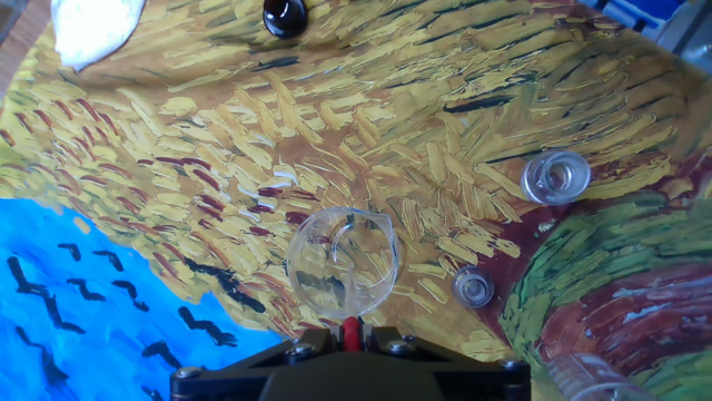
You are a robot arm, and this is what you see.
width of the smaller vial located at 473,287: 0.038 meters.
the small vial located at 557,173 est. width: 0.059 meters.
farther from viewpoint the smaller vial located at 473,287 vs the small vial located at 557,173: The smaller vial.
